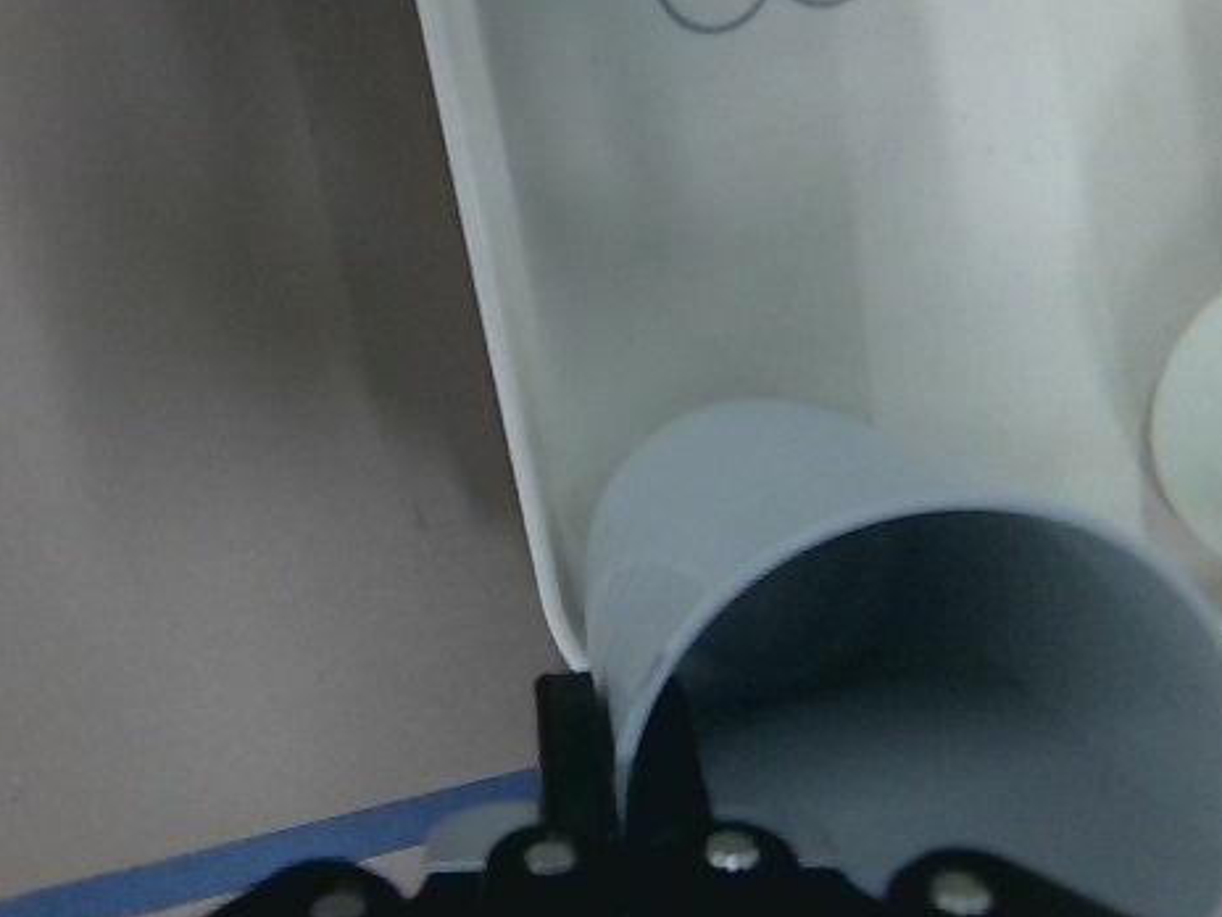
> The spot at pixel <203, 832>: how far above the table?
Roughly 0 mm
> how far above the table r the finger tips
Roughly 63 mm
